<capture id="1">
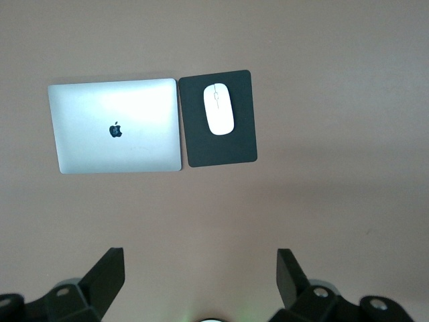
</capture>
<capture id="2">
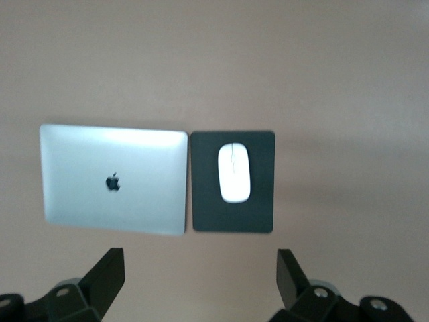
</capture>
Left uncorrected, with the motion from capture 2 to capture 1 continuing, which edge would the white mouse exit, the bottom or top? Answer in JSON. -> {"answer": "top"}
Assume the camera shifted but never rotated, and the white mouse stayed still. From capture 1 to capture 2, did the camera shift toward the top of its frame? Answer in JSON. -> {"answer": "yes"}
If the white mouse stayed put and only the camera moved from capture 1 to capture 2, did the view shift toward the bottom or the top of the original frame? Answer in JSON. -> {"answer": "the top"}
